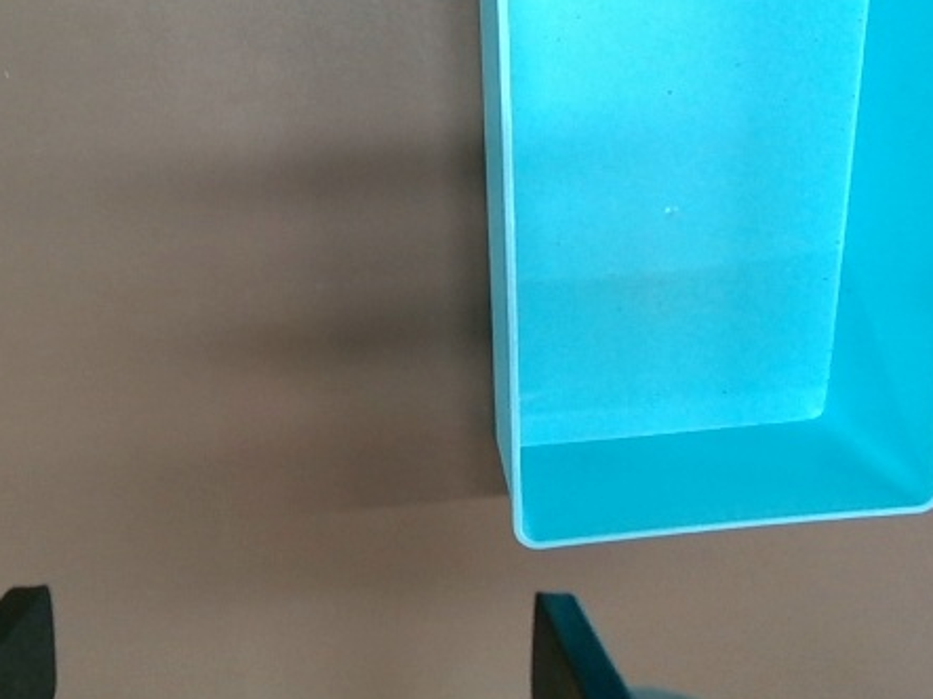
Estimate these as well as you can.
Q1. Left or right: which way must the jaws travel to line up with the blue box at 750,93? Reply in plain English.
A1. Right.

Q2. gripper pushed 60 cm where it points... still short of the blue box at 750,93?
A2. no

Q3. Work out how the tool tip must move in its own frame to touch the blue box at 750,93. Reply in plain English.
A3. The gripper should go 24.7 cm right, 15.4 cm up and 33.1 cm forward.

